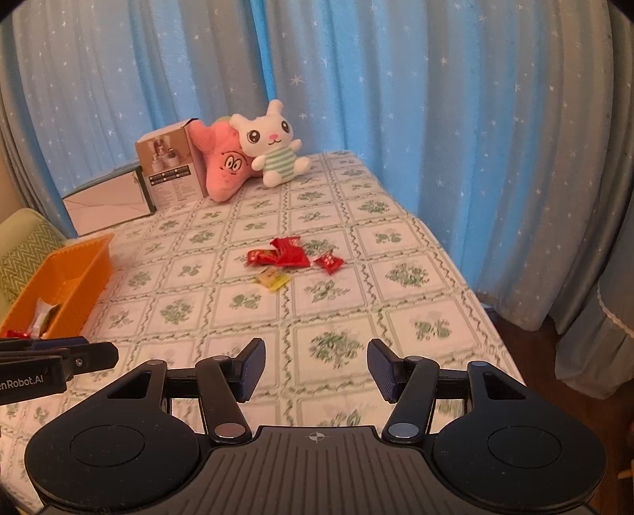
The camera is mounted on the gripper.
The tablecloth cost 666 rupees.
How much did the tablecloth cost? 666 rupees
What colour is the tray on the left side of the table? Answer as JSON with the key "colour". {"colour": "orange"}
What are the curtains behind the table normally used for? Covering a window
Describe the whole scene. A table covered with a floral cloth stands in front of long curtains. Small wrapped items lie in the middle, with two plush toys and boxes at the far end and a tray on the left. Black gripper jaws reach in from the bottom of the view.
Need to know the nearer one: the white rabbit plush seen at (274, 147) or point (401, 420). Point (401, 420)
